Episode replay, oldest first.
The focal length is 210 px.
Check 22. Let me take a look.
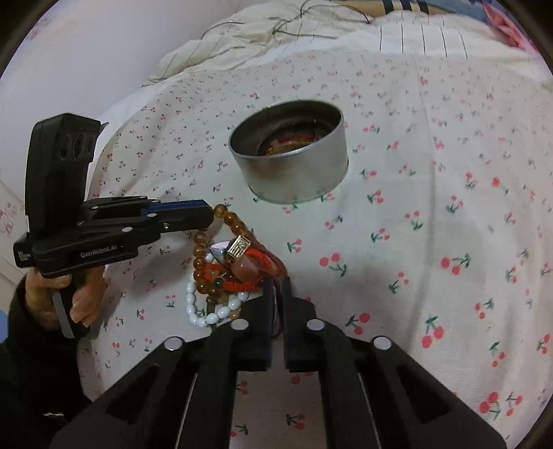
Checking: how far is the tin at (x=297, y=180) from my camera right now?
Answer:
The camera's distance to the tin at (x=297, y=180) comes out to 152 millimeters.
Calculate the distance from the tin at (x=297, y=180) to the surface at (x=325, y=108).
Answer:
Straight-line distance, the tin at (x=297, y=180) to the surface at (x=325, y=108): 81 millimeters.
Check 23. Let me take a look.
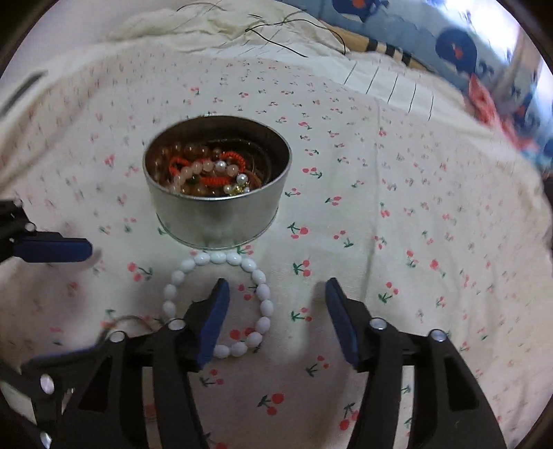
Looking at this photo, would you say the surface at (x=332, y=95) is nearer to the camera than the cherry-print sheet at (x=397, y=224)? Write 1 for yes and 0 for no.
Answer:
0
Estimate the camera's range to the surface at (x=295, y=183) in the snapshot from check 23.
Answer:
Measured from the camera, the surface at (x=295, y=183) in the snapshot from check 23 is 181 millimeters away.
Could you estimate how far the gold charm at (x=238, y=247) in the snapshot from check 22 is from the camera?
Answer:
From the look of it, the gold charm at (x=238, y=247) in the snapshot from check 22 is 138 millimeters from the camera.
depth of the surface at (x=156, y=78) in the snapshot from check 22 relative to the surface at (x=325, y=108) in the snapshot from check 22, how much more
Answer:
Seen from the camera, the surface at (x=156, y=78) in the snapshot from check 22 lies further off than the surface at (x=325, y=108) in the snapshot from check 22 by about 349 millimeters.
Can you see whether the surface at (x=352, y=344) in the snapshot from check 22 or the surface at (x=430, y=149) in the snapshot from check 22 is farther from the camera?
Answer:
In terms of distance to the camera, between the surface at (x=352, y=344) in the snapshot from check 22 and the surface at (x=430, y=149) in the snapshot from check 22 the larger belongs to the surface at (x=430, y=149) in the snapshot from check 22.
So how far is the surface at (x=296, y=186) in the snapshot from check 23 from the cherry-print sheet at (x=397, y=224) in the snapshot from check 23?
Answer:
Measured point to point, the surface at (x=296, y=186) in the snapshot from check 23 and the cherry-print sheet at (x=397, y=224) in the snapshot from check 23 are 92 millimeters apart.
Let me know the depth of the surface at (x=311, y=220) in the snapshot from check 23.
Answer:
The distance from the camera to the surface at (x=311, y=220) in the snapshot from check 23 is 156 millimeters.
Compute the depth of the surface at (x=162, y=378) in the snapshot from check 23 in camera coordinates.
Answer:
Along the camera's viewing axis, the surface at (x=162, y=378) in the snapshot from check 23 is 47 millimeters out.
